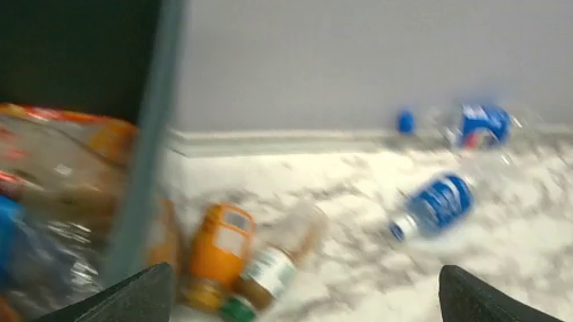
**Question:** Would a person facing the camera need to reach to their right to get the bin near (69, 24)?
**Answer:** yes

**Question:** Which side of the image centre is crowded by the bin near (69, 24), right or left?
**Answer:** left

